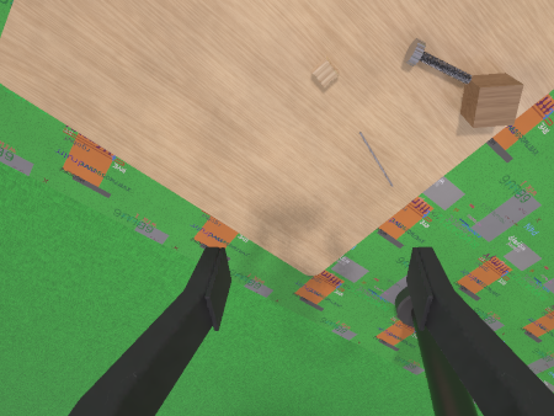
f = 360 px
What's the camera depth reading for the cube at pixel (325, 72) in millimetres?
About 347 millimetres from the camera.
Which of these is closer to the viewer: pixel (473, 259) or the bolt at pixel (433, 62)?
The bolt at pixel (433, 62), by the look of it.
Checking: how far is the bolt at pixel (433, 62) from the cube at pixel (325, 72) in millimetres?
About 105 millimetres, straight-line.
What's the camera depth reading for pixel (91, 204) in millimetres?
Somewhere near 500 millimetres.
Depth order question: does pixel (198, 408) come after pixel (64, 209) going away from the camera?
yes
What's the depth of pixel (47, 212) in this frame in millimetres?
Depth: 1326 millimetres.
Distance from camera to pixel (106, 198): does it exceed 300 millimetres?
yes
What's the distance from my viewpoint to pixel (217, 408) in millimetres?
Its depth is about 2049 millimetres.
